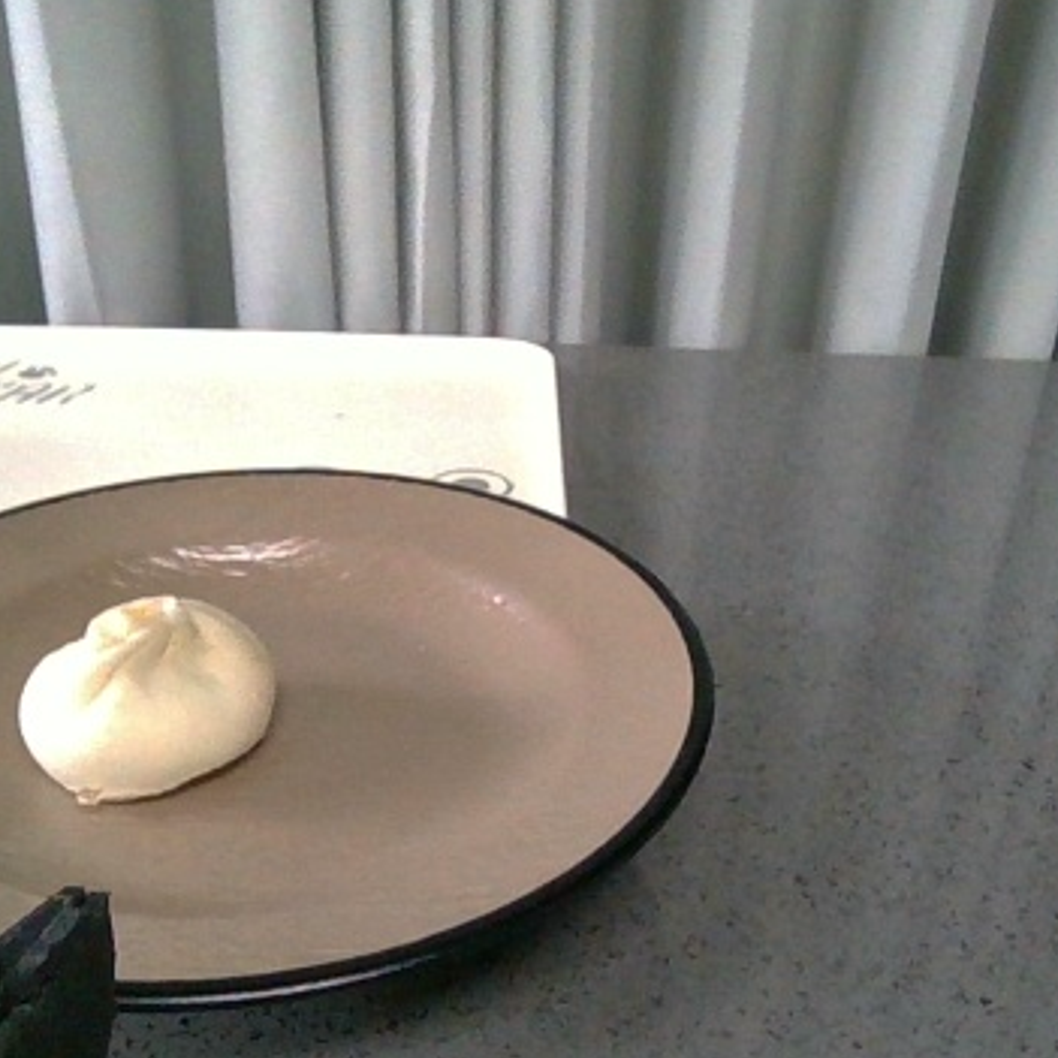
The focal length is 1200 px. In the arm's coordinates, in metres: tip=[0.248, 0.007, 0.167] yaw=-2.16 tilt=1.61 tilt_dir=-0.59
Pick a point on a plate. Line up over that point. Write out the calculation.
Plate: at (492, 688)
Going straight down, the gripper lands: below the image
Gap right in the image ≈ -0.006 m
Gap up in the image ≈ 0.204 m
Image right, in the arm's axes = (cos(yaw), sin(yaw)) = (cos(-2.16), sin(-2.16)) = (-0.556, -0.831)
Image up, in the arm's axes = (-sin(yaw), cos(yaw)) = (0.831, -0.556)
Move = gap right × image right + gap up × image up = -0.006 × (-0.556, -0.831) + 0.204 × (0.831, -0.556) = (0.173, -0.108) m
New position = tip + move = (0.248, 0.007) + (0.173, -0.108) = (0.421, -0.101) m
Distance to move = √(0.173² + (-0.108)²) = 0.204 m
Lined up before moving (within 0.02 m)? 0.204 ≥ 0.02, so no
